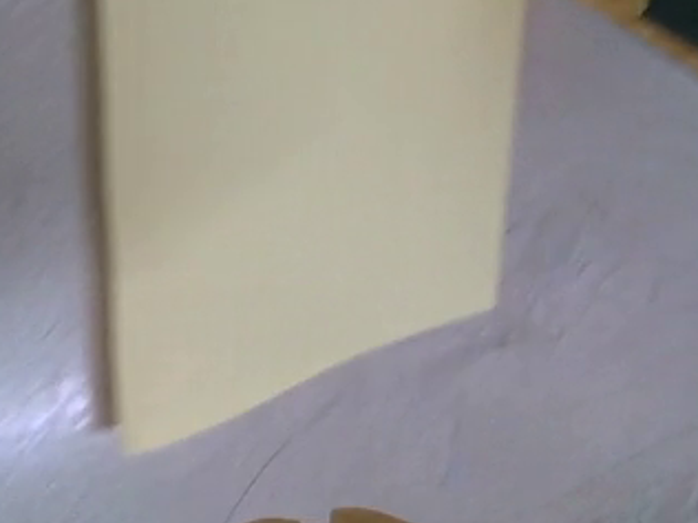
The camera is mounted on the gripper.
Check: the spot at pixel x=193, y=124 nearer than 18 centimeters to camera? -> yes
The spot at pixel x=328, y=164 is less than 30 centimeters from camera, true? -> yes
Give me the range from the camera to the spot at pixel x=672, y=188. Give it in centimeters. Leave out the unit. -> 24.4
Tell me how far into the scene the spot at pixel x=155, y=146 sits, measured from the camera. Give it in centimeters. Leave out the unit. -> 12.7
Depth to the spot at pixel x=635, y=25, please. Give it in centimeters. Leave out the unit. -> 14.3
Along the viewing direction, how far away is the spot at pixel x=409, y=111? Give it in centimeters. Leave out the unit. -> 16.3
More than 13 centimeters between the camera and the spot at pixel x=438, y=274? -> yes
